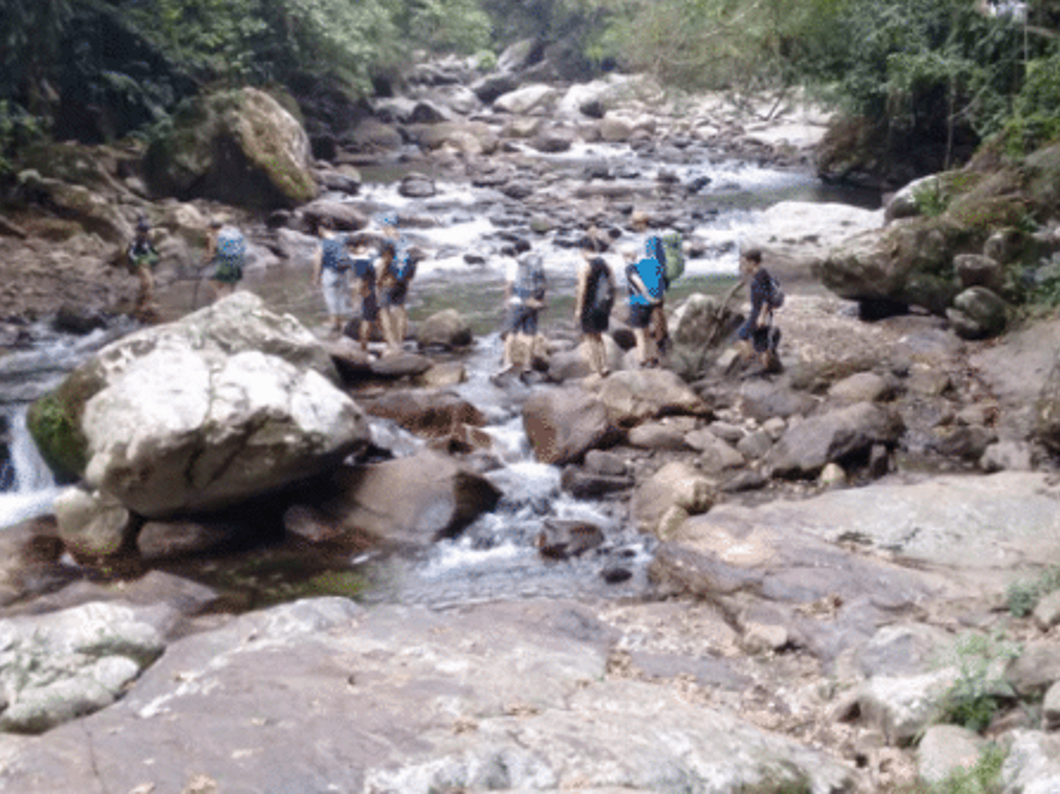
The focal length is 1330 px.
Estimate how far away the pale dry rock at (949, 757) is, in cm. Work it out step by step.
Opposite edges: (914, 754), (982, 754)
True size ≈ 28.2 cm
Size in pixels = 982 - 914 = 68 px
Distance from the camera = focal length · true size / size in pixels = 1330 · 28.2 / 68 = 551.6 cm
